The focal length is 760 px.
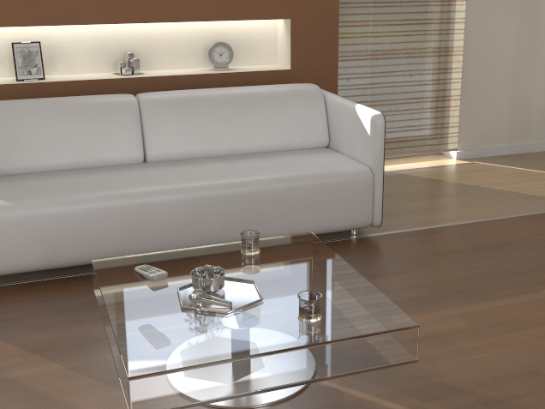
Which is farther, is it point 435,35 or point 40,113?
point 435,35

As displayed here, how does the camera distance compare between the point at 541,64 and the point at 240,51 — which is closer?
the point at 240,51

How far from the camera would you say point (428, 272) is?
11.6ft

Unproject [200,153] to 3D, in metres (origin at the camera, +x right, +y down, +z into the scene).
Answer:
(-0.39, -0.28, 4.08)

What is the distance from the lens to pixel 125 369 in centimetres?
214

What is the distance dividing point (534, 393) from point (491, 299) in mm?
729

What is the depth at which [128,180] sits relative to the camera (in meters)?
3.65

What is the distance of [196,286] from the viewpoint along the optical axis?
2.59m

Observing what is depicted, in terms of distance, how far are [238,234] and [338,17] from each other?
1.83m

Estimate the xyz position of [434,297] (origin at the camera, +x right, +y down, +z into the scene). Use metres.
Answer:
(0.69, 0.40, 3.26)

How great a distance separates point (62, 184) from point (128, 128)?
1.75ft

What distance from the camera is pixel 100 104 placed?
3945 millimetres

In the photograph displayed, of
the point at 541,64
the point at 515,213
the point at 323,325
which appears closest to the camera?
the point at 323,325

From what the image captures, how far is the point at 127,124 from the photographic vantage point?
3.96m

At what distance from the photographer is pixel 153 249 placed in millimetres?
3560

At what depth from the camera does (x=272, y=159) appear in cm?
405

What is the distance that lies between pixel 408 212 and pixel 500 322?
4.59 ft

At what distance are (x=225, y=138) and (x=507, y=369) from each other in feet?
6.65

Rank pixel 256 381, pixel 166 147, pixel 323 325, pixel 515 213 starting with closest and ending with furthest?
pixel 256 381, pixel 323 325, pixel 166 147, pixel 515 213

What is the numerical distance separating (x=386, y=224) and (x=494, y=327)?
1.26 meters

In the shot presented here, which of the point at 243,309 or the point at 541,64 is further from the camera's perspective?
the point at 541,64

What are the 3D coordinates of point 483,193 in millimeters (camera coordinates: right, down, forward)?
(1313, -69, 4699)

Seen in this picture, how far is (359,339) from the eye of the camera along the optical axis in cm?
231
